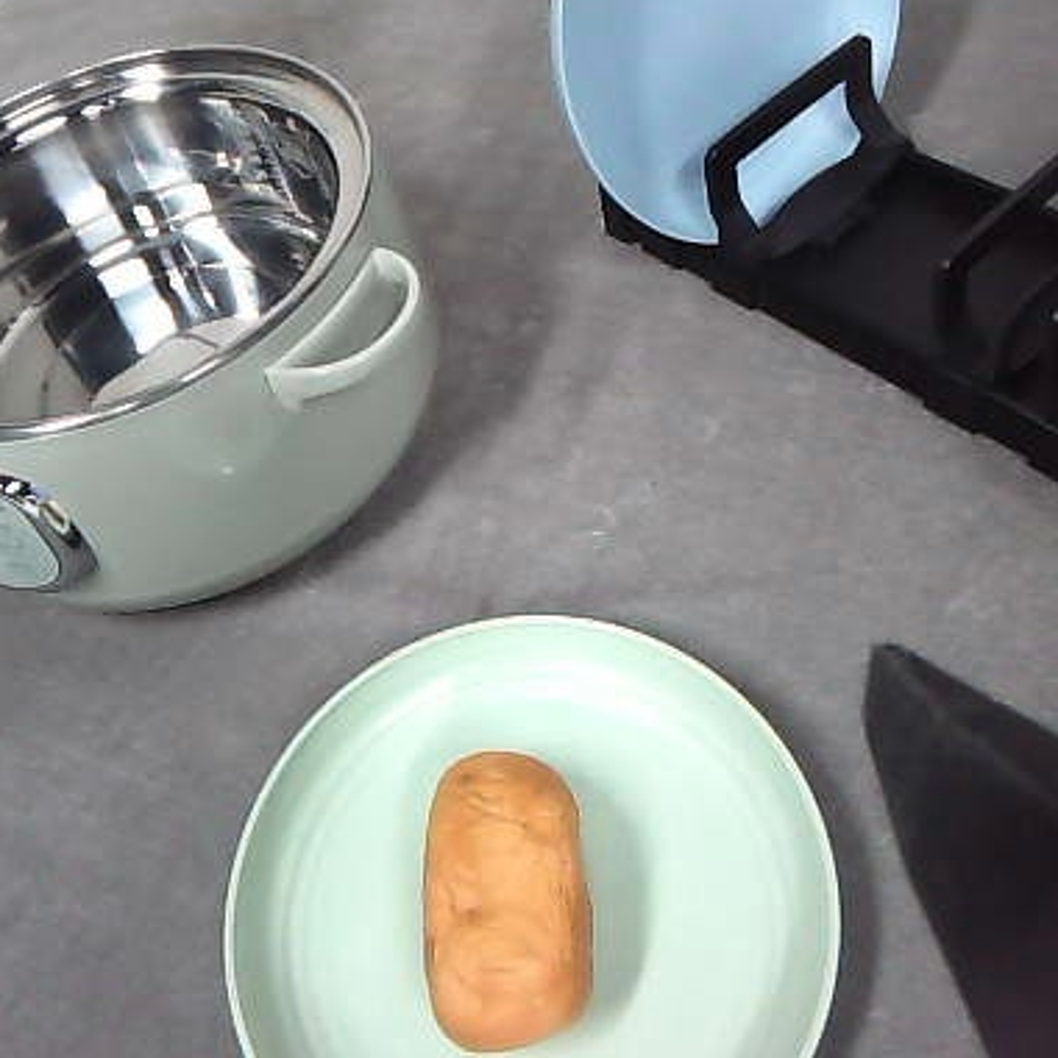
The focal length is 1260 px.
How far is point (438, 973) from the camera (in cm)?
37.9
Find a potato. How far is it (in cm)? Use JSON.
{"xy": [510, 895], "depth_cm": 38.3}
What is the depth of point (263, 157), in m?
0.587
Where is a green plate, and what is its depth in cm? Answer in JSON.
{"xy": [335, 839], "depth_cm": 45.4}
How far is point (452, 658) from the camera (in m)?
0.481
